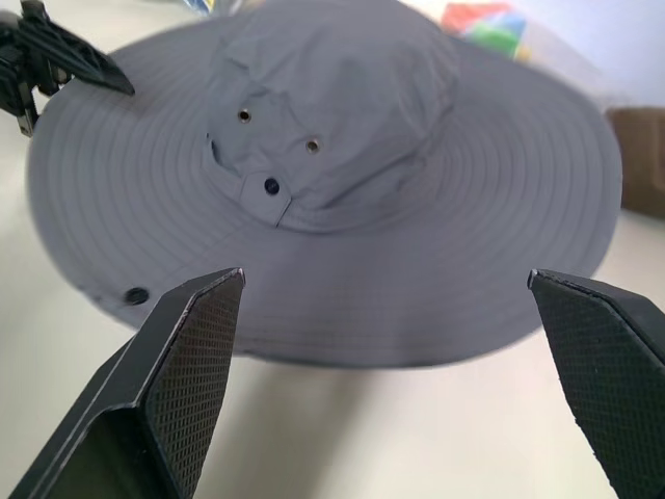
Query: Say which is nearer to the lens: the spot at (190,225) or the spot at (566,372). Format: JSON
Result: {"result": "spot at (566,372)"}
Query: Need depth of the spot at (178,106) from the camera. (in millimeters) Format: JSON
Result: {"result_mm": 253}
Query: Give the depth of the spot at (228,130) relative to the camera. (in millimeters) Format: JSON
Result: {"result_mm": 200}
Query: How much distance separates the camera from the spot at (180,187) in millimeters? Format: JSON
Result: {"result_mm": 213}
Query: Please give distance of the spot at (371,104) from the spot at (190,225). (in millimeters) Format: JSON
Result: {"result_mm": 102}
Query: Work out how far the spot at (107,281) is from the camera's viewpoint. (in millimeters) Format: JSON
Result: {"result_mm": 169}
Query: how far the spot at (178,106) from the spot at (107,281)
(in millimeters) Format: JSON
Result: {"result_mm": 132}
